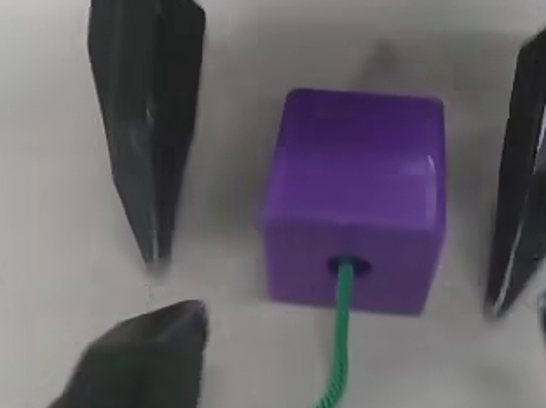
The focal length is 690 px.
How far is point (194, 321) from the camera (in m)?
0.09
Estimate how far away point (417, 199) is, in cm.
10.8
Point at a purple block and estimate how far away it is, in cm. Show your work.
Pixel: (358, 199)
Edge pixels: (265, 194), (446, 208)
Span in the image = sqrt((446 - 265)^2 + (208 - 194)^2) = 182 px
Physical span: about 2.8 cm
Distance from the camera = focal length * physical span / span in the image = 690 * 2.8 / 182 = 10.6 cm
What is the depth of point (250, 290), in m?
0.13
